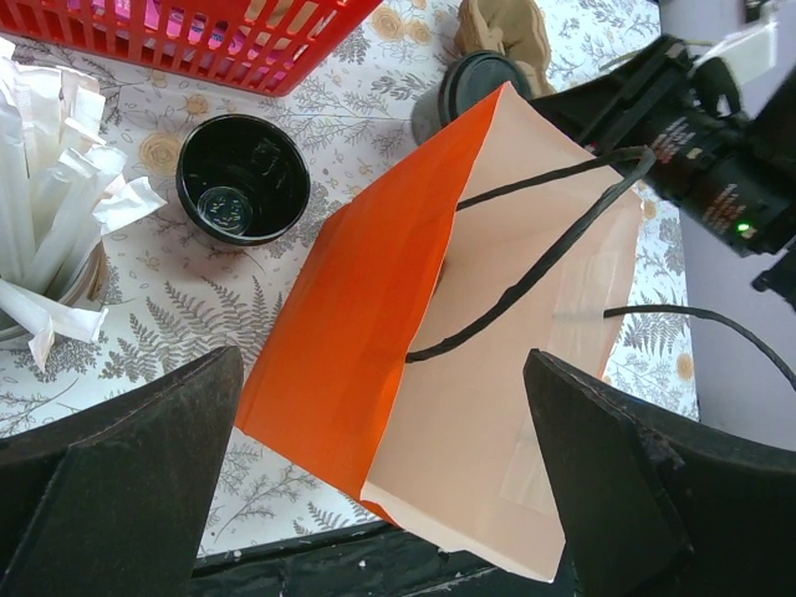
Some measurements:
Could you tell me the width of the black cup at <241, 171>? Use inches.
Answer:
3.5 in
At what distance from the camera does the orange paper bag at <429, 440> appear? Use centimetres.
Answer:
34.6 cm
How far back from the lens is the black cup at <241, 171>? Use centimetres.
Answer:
39.5 cm
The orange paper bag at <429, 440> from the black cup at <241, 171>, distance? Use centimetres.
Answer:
25.8 cm
